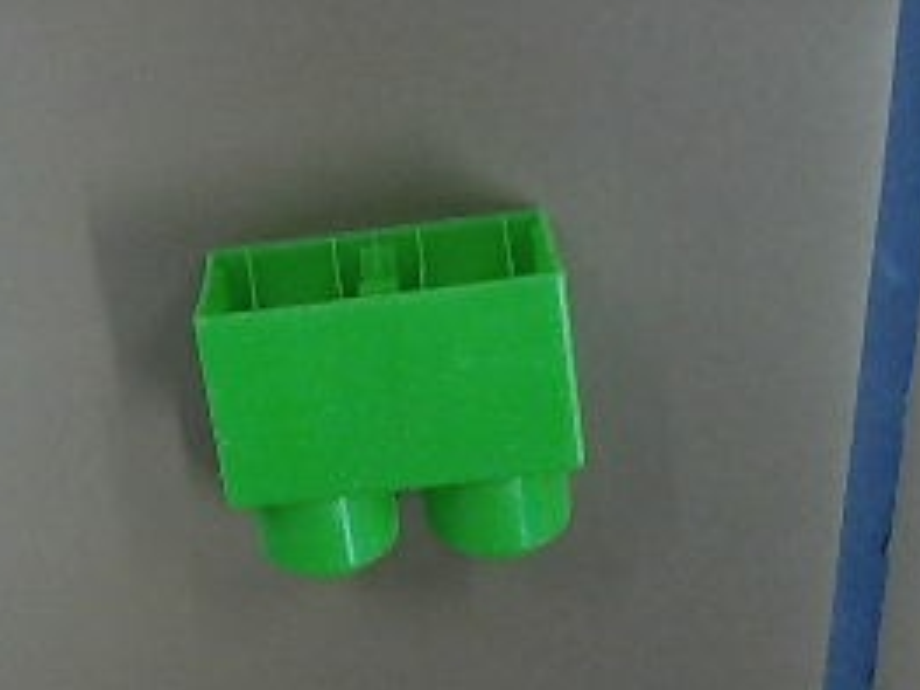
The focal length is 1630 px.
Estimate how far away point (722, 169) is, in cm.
29.7
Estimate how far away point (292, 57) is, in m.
0.292
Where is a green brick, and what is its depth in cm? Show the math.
Location: (386, 408)
Edges: (213, 424), (576, 373)
Span in the image = sqrt((576 - 213)**2 + (424 - 373)**2) = 367 px
True span ~ 6.2 cm
Distance = focal length * true span / span in the image = 1630 * 6.2 / 367 = 27.5 cm
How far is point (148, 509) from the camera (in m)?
0.321
